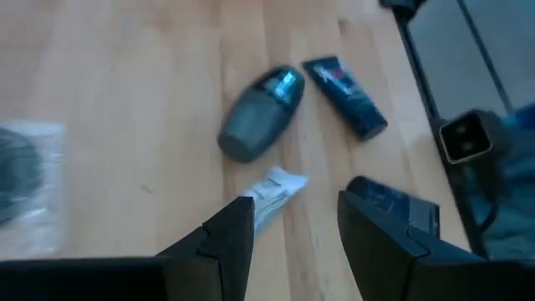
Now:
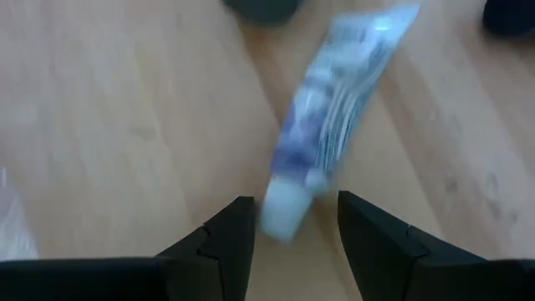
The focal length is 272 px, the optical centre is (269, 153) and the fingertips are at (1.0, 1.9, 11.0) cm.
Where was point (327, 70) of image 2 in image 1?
[255, 194]
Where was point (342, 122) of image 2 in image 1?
[256, 221]
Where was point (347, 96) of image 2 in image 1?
[264, 208]
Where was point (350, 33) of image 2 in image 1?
[273, 181]
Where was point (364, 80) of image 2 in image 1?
[274, 204]
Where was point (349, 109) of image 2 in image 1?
[262, 215]
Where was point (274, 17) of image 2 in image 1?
[240, 162]
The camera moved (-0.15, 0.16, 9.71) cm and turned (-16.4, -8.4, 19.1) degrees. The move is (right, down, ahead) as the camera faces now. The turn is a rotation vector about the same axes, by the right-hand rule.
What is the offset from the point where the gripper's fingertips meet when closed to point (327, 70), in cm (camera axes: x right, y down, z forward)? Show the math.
Same point in image 1: (255, 194)
Lens distortion: small
Without the rotation = (255, 194) rotated by (16.4, 8.4, -19.1) degrees = (296, 113)
Parallax in y = 113 - 70 = 43 px
Pixels from centre = 113 - 153 = -40 px
Depth = (focal length × move down - pixels from centre × move ahead) / parallax = (272 × 0.16 - (-40) × 9.71) / 43 = (43.52 - (-388.4)) / 43 = 431.92 / 43 = 10.0 cm
Right of the camera = (x - centre x) × depth / focal length = (327 - 269) × 10.0 / 272 = 2.1 cm
Down from the camera = (y - centre y) × depth / focal length = (70 - 153) × 10.0 / 272 = -3.1 cm
Offset = (right, down, depth) - fingertips = (2.1, -3.1, 10.0) - (1.0, 1.9, 11.0) = (1.1, -5.0, -1.0) cm
Between the fingers? no
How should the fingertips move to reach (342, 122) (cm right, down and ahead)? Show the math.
Same point in image 1: (256, 221)
Lens distortion: small
Without the rotation = (256, 221) rotated by (16.4, 8.4, -19.1) degrees = (305, 137)
Parallax in x = 305 - 342 = -37 px
Pixels from centre = 305 - 269 = 36 px
Depth = (focal length × move right - pixels from centre × move ahead) / parallax = (272 × (-0.15) - 36 × 9.71) / (-37) = (-40.8 - 349.56) / (-37) = -390.36 / (-37) = 10.6 cm
Right of the camera = (x - centre x) × depth / focal length = (342 - 269) × 10.6 / 272 = 2.8 cm
Down from the camera = (y - centre y) × depth / focal length = (122 - 153) × 10.6 / 272 = -1.2 cm
Offset = (right, down, depth) - fingertips = (2.8, -1.2, 10.6) - (1.0, 1.9, 11.0) = (1.8, -3.1, -0.4) cm
Between the fingers? no
